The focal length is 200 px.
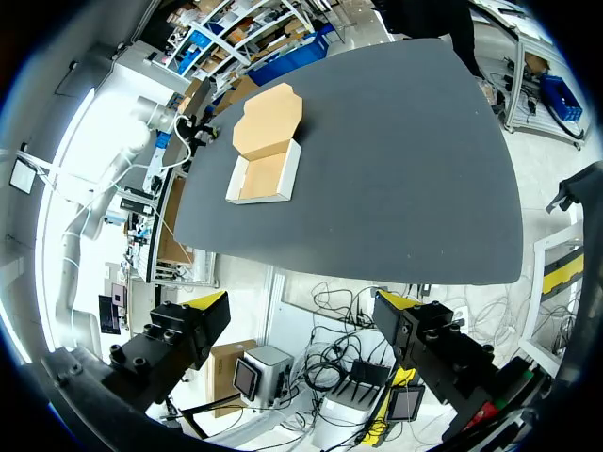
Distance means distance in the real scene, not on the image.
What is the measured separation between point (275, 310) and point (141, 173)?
2833 millimetres

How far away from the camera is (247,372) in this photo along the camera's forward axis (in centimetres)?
87.2

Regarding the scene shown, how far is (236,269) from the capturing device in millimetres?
1628

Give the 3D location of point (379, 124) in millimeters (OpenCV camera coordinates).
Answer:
(157, -210, 351)

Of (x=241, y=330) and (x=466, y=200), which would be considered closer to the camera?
(x=466, y=200)

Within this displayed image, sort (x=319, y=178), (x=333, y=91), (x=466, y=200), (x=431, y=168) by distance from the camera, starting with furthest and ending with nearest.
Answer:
(x=333, y=91) > (x=319, y=178) > (x=431, y=168) > (x=466, y=200)

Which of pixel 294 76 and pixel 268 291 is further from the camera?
pixel 268 291

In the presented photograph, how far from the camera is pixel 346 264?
33.0cm

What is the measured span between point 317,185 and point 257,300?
1.262m

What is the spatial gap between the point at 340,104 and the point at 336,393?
3.757 ft

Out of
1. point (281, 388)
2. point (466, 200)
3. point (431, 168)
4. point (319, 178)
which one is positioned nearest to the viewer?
point (466, 200)

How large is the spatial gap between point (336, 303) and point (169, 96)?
160.02 inches

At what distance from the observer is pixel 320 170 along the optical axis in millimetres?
407

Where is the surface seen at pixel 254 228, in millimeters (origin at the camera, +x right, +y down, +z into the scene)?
(-119, 5, 480)

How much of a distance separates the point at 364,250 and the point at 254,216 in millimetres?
289

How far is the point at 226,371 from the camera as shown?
99.3 cm

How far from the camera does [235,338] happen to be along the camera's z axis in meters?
1.461

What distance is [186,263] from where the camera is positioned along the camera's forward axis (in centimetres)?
157.6

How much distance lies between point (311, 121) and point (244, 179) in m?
0.254

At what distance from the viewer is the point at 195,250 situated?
164.3 centimetres

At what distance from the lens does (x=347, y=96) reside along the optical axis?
418 mm

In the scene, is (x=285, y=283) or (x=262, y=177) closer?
(x=262, y=177)

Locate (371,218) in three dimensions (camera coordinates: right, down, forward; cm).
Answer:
(11.6, -1.2, 32.3)
